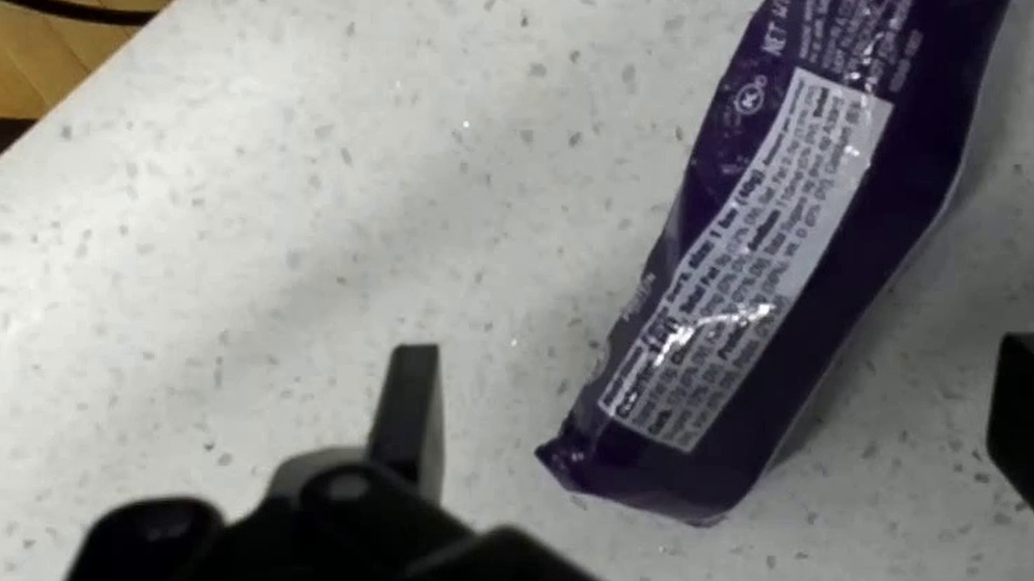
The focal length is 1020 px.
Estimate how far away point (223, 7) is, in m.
0.205
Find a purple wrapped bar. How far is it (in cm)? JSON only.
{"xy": [790, 177], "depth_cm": 17.8}
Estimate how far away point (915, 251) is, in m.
0.204
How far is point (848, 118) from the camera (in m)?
0.170
